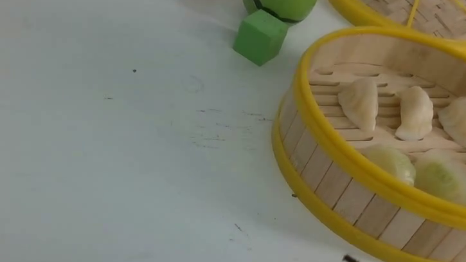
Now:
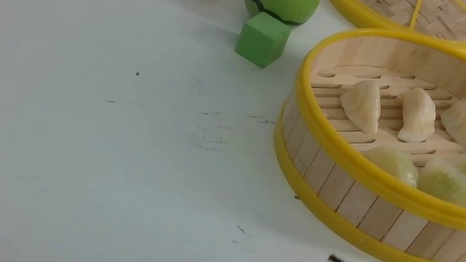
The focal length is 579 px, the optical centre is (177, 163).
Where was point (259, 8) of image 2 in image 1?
[257, 6]
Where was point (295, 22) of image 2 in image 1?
[293, 20]
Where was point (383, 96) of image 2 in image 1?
[381, 94]
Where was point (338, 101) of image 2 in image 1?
[336, 99]
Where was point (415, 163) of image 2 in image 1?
[412, 161]
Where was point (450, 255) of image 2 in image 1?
[447, 253]
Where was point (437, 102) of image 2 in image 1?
[435, 100]
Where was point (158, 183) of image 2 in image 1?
[155, 180]
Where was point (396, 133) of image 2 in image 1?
[393, 131]
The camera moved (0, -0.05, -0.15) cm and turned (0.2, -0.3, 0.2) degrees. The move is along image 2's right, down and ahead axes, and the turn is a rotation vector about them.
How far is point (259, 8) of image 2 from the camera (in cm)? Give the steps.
In image 1: (257, 6)
Lens distortion: small
With the camera's turn undone = (257, 6) rotated by (-0.2, 0.3, -0.2) degrees = (259, 8)
Disparity in x = 259 - 259 = 0 px, too small to triangulate
Depth by eye ≈ 58.5 cm
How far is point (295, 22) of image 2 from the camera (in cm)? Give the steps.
In image 1: (293, 20)
Lens distortion: small
With the camera's turn undone = (293, 20) rotated by (-0.2, 0.3, -0.2) degrees = (296, 22)
Disparity in x = 296 - 295 = 1 px, too small to triangulate
Depth by eye ≈ 58.6 cm
